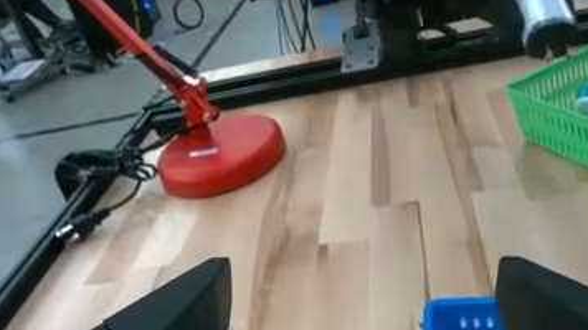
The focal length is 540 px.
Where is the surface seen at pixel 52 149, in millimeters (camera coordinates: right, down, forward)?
(-1426, -90, 3225)

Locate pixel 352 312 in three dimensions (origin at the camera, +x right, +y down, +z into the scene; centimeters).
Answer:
(4.2, 10.5, 37.4)

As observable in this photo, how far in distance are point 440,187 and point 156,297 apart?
0.418m

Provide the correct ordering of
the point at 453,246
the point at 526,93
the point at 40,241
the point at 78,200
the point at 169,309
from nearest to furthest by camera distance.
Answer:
the point at 169,309
the point at 453,246
the point at 526,93
the point at 40,241
the point at 78,200

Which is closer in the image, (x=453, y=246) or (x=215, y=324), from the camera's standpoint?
(x=215, y=324)

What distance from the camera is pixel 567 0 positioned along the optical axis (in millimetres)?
346

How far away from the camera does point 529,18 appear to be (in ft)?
1.071

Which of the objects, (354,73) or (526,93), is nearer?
(526,93)

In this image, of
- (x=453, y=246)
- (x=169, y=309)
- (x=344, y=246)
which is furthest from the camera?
(x=344, y=246)

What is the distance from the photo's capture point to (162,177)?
59.3 cm

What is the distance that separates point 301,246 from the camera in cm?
45.3

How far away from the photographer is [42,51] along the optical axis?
15.144ft

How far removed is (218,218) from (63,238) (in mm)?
162

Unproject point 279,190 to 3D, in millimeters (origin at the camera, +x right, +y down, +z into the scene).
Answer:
(-13, 26, 543)

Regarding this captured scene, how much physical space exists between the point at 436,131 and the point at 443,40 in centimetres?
21.0

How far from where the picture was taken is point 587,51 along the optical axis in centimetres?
51.5

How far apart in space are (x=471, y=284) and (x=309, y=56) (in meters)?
0.519

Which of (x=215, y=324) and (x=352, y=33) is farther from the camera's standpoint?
(x=352, y=33)

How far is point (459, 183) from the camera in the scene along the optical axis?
0.471 m

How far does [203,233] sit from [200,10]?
14.640ft

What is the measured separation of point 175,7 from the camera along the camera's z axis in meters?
4.875

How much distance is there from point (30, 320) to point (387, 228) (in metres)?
0.316

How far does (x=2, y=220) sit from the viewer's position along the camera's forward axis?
2.605 meters
